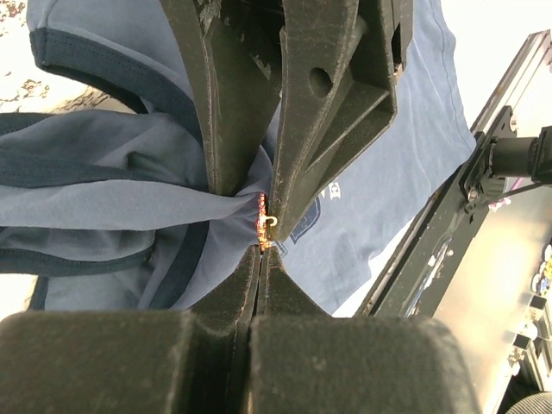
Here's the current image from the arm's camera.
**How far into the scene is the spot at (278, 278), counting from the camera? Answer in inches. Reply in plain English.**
In this image, the depth of the spot at (278, 278) is roughly 4.1 inches.

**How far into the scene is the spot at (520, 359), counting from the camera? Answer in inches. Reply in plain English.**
In this image, the depth of the spot at (520, 359) is roughly 30.2 inches.

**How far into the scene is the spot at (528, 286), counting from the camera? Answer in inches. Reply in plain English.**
In this image, the depth of the spot at (528, 286) is roughly 30.4 inches.

